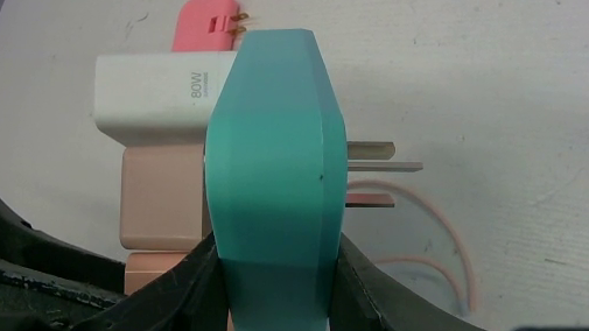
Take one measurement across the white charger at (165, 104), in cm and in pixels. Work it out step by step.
Actual span ≈ 3.4 cm
Opposite edges: (163, 54), (167, 144)
Span in pixels = √((167 − 163)² + (144 − 54)²) = 90 px
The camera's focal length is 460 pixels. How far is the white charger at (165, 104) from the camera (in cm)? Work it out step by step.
Depth = focal length × actual span ÷ span in pixels = 460 × 3.4 ÷ 90 = 17.4 cm
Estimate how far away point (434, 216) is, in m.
0.261
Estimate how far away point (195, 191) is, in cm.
16.8
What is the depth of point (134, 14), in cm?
46.3
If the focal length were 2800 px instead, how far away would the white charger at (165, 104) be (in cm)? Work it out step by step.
Depth = focal length × actual span ÷ span in pixels = 2800 × 3.4 ÷ 90 = 105.8 cm
